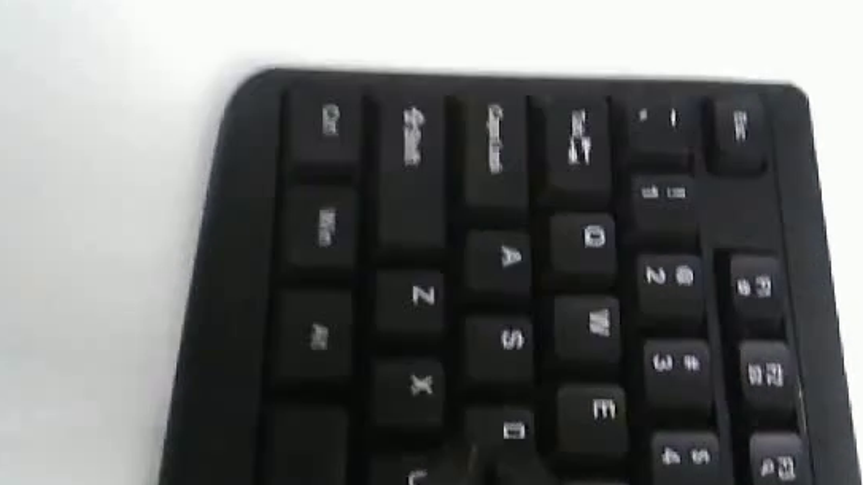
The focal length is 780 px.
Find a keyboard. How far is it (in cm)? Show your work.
Position in the image: (576, 271)
Opposite edges: (177, 378), (847, 407)
Apparent size = sqrt((847 - 177)^2 + (407 - 378)^2) = 671 px
Actual size ≈ 14.3 cm
Depth = focal length * actual size / apparent size = 780 * 14.3 / 671 = 16.6 cm
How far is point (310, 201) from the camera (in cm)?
17.3
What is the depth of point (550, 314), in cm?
16.9
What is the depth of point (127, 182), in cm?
18.8
